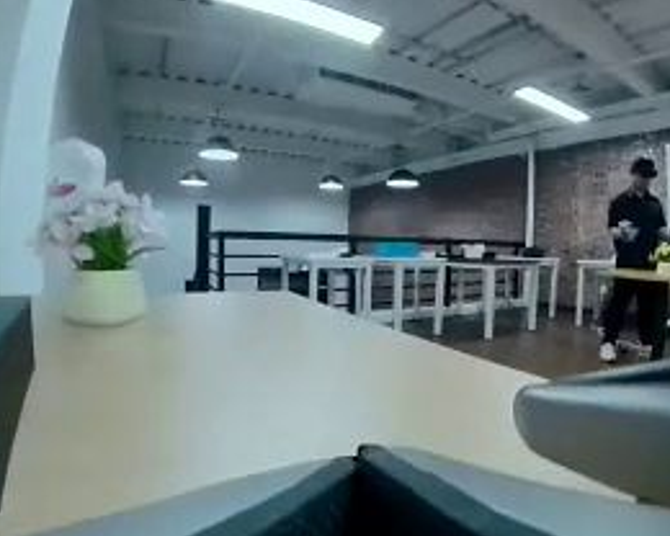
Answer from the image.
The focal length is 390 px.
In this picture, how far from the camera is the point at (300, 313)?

~0.67 m

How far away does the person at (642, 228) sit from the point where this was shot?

~2.27 m

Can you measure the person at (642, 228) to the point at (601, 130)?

~1.83 m

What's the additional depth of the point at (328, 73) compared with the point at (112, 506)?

~3.22 m

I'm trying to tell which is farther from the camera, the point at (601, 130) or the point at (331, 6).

the point at (601, 130)

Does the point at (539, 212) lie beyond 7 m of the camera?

no

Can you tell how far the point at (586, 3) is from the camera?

~2.16 m

